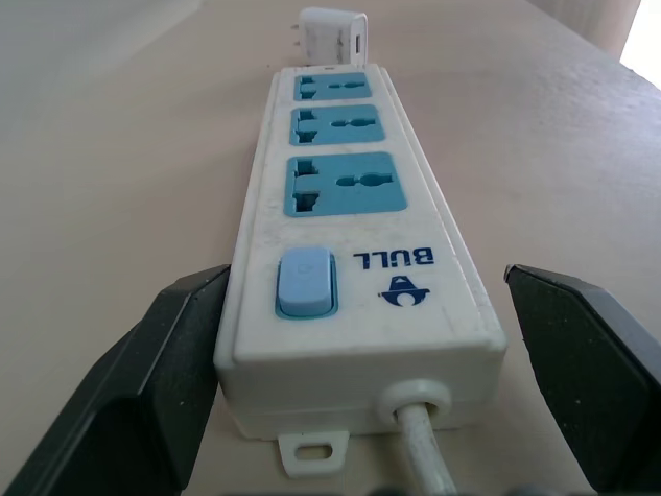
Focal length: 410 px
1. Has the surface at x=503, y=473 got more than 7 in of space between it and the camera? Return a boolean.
false
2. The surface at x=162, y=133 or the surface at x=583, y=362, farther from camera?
the surface at x=162, y=133
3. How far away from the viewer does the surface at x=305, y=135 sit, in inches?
5.7 in
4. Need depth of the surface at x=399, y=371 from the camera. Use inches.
3.2 in
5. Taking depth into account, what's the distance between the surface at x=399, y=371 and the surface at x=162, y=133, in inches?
8.4 in
